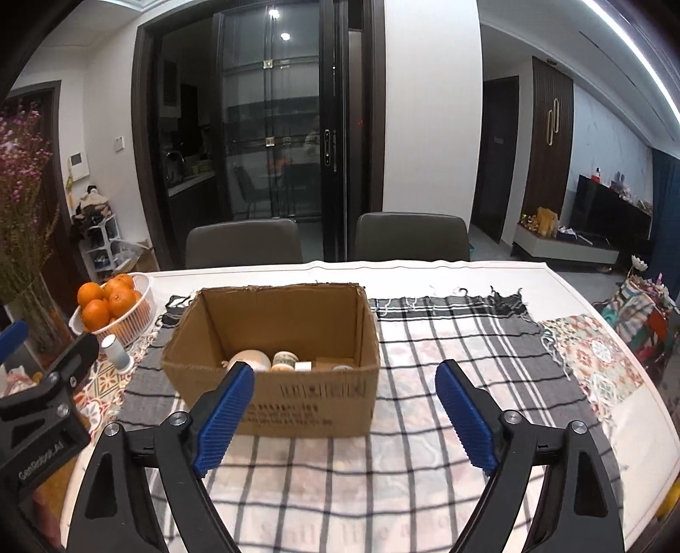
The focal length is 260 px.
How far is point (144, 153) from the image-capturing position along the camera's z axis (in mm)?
1141

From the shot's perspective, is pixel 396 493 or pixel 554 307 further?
pixel 554 307

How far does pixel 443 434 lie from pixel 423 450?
0.128 ft

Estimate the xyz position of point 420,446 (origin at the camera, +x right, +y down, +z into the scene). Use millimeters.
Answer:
(102, 203, 294)

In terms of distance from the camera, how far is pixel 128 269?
128.3 cm

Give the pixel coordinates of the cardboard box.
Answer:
[305,396]

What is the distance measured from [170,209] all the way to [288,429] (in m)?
1.915

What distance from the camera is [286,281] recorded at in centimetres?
64.1

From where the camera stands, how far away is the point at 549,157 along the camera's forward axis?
1825 millimetres

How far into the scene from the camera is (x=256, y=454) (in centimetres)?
28.4

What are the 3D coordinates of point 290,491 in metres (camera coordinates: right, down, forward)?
(-0.064, 0.239, 0.245)

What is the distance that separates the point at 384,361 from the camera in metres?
0.426

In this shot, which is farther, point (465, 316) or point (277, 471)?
point (465, 316)

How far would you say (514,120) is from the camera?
196.0 centimetres

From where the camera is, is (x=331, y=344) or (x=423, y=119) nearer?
(x=331, y=344)

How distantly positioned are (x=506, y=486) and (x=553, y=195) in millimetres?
3259

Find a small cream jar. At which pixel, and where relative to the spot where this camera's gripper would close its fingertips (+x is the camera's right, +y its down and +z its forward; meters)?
[284,360], offset (-0.088, 0.062, 0.242)

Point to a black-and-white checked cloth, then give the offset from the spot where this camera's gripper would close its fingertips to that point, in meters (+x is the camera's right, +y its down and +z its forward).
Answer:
(459, 340), offset (0.220, 0.055, 0.332)

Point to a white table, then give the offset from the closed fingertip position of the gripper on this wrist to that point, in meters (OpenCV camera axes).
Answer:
(425, 270), offset (0.220, -0.096, 0.555)

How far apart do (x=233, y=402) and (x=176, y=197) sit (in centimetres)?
213.8

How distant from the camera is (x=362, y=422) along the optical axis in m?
0.283
